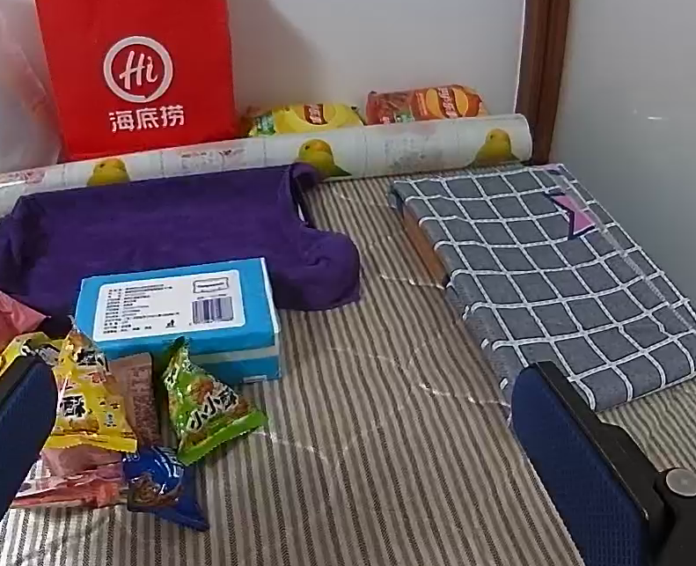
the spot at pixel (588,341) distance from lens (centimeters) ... 42.6
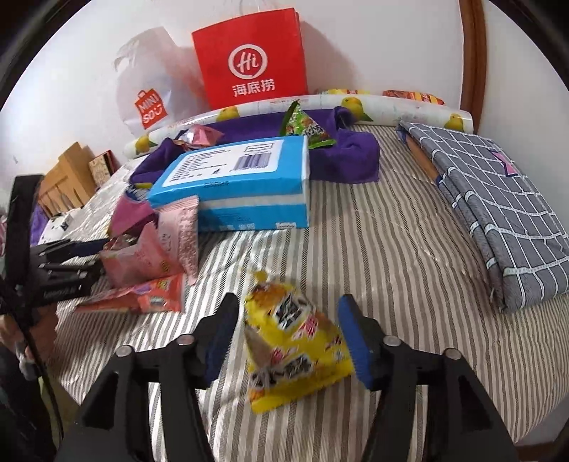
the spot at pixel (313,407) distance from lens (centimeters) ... 10.2
